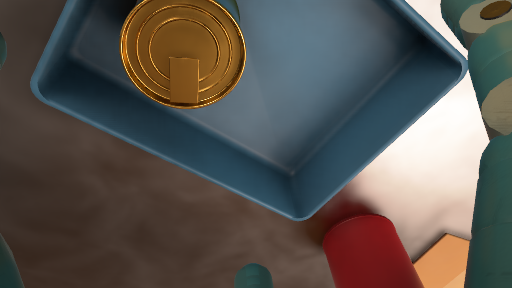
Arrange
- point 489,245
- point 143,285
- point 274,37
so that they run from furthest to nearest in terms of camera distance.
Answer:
1. point 143,285
2. point 274,37
3. point 489,245

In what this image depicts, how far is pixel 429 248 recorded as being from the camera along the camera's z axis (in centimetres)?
36.3

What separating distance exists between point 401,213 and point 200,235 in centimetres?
17.7

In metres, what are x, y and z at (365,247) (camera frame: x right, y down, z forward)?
(0.087, 0.082, 0.305)

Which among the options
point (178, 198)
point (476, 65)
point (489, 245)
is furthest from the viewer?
point (178, 198)

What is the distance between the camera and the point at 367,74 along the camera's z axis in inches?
9.74

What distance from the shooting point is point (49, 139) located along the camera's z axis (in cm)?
25.8

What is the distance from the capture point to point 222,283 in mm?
372

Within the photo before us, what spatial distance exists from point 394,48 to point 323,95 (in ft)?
0.171

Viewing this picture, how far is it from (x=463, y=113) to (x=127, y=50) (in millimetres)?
235

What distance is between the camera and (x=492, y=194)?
6.2cm

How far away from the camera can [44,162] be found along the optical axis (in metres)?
0.268

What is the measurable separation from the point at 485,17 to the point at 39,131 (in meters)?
0.257

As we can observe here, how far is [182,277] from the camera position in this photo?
0.360 meters

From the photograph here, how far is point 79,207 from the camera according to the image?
0.296m

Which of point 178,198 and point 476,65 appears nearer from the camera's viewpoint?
point 476,65

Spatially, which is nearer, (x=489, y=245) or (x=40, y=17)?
(x=489, y=245)

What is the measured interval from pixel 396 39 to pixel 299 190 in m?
0.118

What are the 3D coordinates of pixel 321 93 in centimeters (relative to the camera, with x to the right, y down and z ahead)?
(4.3, -3.3, 25.2)

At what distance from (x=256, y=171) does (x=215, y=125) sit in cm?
4.2

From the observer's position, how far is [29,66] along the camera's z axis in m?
0.227

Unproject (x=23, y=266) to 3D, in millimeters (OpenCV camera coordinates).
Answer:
(-200, 105, 330)

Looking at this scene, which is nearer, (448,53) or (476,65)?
(476,65)
